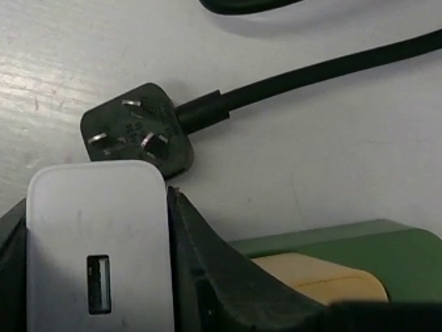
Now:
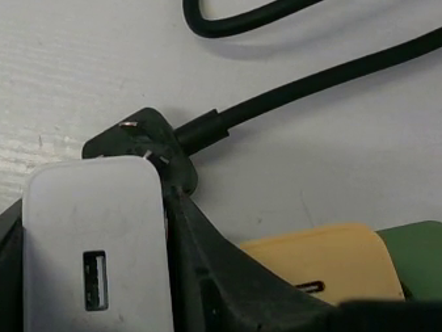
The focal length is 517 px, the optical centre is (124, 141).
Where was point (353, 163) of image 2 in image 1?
[345, 151]
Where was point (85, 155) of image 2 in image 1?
[84, 128]
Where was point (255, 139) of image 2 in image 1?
[253, 120]
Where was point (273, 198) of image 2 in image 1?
[264, 180]
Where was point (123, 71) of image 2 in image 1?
[127, 38]
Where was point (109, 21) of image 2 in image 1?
out of view
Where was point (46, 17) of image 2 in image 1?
out of view
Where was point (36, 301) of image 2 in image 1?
on the gripper
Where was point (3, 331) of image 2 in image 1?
on the gripper
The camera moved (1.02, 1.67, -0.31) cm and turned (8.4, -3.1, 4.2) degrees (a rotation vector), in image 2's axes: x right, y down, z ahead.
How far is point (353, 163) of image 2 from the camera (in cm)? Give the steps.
Match in image 1: (345, 151)
Lens distortion: small
Corrected for the turn = (345, 151) rotated by (-8.4, 3.1, -4.2) degrees = (385, 211)
Parallax in y = 211 − 163 = 48 px
Pixels from centre = 211 − 141 = 70 px
Depth = (focal length × move down − pixels from centre × move ahead) / parallax = (517 × 1.67 − 70 × (-0.31)) / 48 = (863.39 − (-21.7)) / 48 = 885.09 / 48 = 18.4 cm
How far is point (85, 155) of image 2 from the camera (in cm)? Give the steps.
Match in image 1: (84, 128)
Lens distortion: small
Corrected for the turn = (84, 128) rotated by (-8.4, 3.1, -4.2) degrees = (114, 206)
Parallax in y = 206 − 155 = 51 px
Pixels from centre = 206 − 141 = 65 px
Depth = (focal length × move down − pixels from centre × move ahead) / parallax = (517 × 1.67 − 65 × (-0.31)) / 51 = (863.39 − (-20.15)) / 51 = 883.54 / 51 = 17.3 cm
